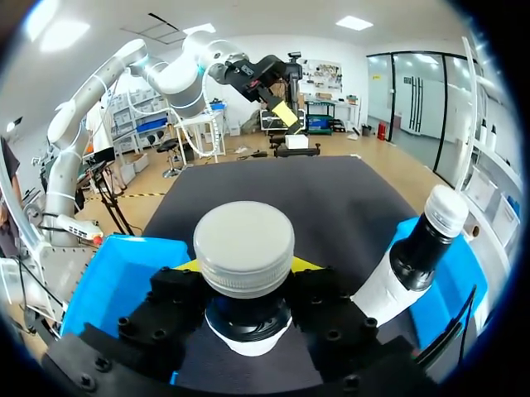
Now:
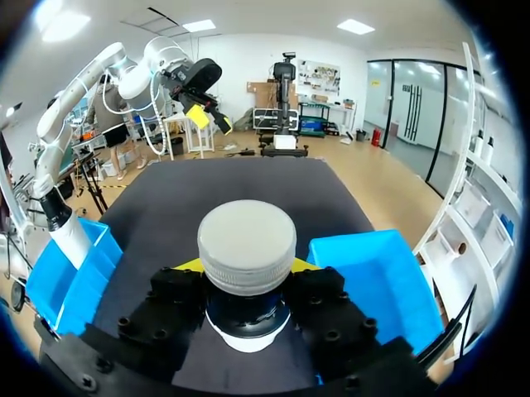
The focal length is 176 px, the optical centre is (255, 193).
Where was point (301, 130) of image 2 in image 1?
[309, 129]
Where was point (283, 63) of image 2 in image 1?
[290, 63]
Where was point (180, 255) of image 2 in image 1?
hidden
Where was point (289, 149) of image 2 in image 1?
[302, 148]
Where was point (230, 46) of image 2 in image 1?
hidden
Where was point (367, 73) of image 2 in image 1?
[367, 68]
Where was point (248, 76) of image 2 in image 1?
hidden
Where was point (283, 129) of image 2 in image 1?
[296, 129]
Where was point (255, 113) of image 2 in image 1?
[262, 115]
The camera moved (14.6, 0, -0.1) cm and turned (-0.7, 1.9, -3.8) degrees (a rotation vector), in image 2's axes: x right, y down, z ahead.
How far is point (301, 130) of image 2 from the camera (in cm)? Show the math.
Match in image 1: (309, 129)
Lens distortion: too large to triangulate
Estimated depth ≈ 355.7 cm
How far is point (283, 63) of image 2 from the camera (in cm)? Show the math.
Match in image 1: (290, 63)
Lens distortion: too large to triangulate
Estimated depth ≈ 184.9 cm
